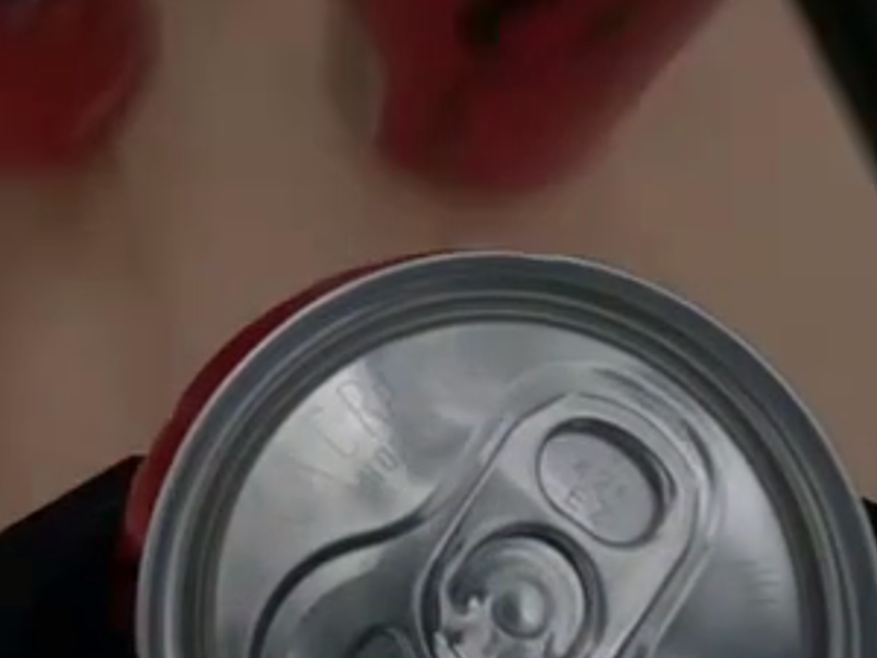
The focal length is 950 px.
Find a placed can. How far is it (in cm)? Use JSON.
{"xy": [518, 638], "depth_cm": 6.8}
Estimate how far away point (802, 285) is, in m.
0.20
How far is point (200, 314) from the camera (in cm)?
19.8
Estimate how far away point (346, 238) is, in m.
0.20
